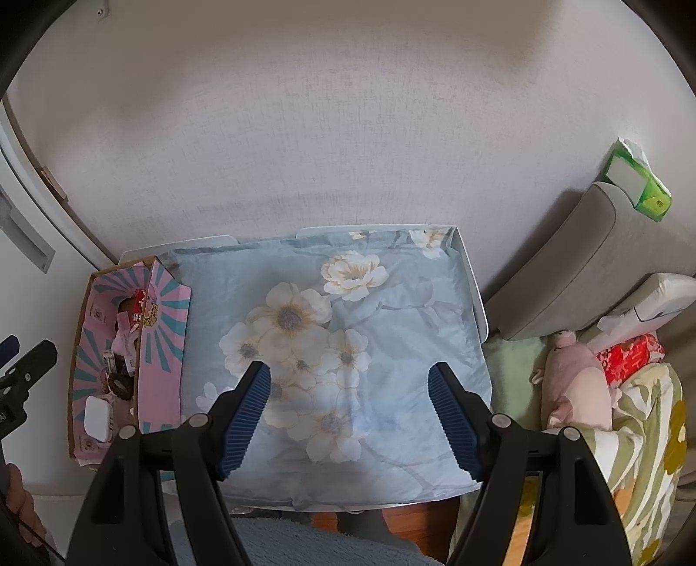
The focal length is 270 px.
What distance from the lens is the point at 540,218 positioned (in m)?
0.35

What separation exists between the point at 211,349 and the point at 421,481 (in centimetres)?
34.8

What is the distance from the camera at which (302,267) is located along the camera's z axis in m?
0.41

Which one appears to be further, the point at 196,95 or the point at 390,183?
the point at 390,183

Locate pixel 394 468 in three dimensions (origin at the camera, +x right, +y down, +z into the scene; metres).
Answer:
(0.063, 0.220, 0.283)

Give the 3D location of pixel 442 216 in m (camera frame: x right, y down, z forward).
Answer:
(0.152, -0.122, 0.384)

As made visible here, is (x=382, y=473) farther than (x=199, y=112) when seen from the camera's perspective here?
Yes

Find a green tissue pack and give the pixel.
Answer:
[640, 185]

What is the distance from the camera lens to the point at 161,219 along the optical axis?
34.8cm

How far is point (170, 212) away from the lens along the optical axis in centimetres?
33.7

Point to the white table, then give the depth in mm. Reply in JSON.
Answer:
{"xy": [476, 305], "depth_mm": 364}

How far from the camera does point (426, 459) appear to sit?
286 millimetres

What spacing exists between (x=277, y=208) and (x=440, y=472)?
1.389 feet

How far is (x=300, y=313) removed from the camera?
0.38 m

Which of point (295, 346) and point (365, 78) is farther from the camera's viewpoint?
point (295, 346)

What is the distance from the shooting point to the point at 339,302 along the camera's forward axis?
0.38 meters

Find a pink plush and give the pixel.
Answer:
(574, 383)

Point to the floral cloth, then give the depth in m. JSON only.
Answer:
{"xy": [339, 348], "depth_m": 0.353}

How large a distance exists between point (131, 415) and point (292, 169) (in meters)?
0.42

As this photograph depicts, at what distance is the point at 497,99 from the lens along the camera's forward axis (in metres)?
0.20

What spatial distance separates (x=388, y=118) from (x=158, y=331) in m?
0.40
